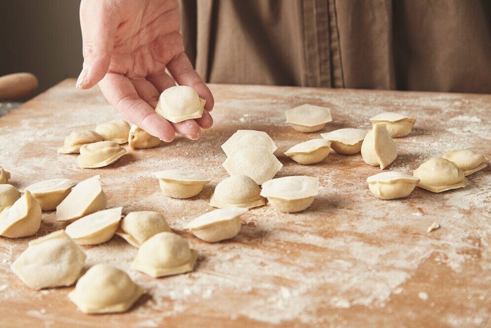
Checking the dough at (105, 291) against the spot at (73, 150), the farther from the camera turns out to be the spot at (73, 150).
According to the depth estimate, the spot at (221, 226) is 44.1 cm from the camera.
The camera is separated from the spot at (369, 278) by 41.2 cm.
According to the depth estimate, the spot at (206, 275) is 41.9 cm from the camera.
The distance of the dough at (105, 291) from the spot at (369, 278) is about 14.2 cm.
